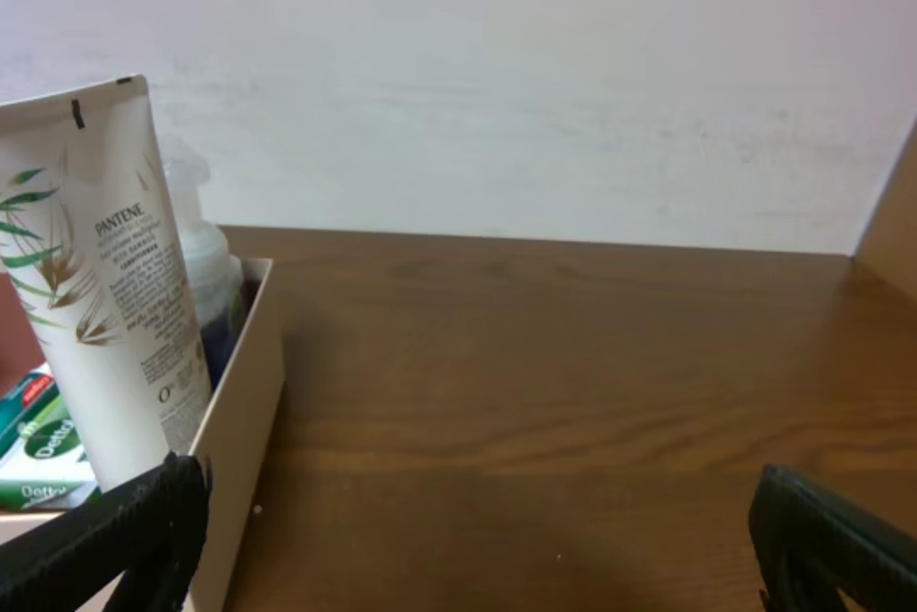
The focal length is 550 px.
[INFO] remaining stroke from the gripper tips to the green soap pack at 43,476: 13.0 centimeters
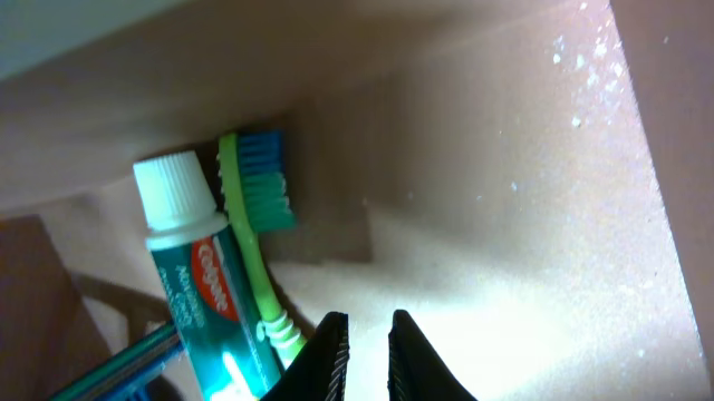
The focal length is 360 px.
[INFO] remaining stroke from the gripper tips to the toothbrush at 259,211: 2.4 centimeters
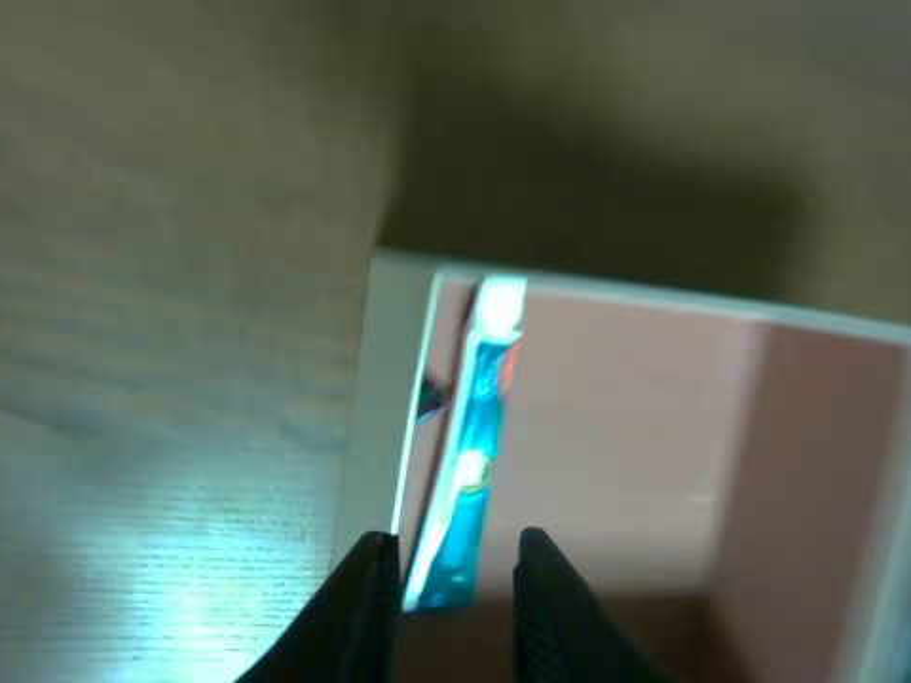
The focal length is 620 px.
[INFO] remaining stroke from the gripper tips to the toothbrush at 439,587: 11.6 centimeters
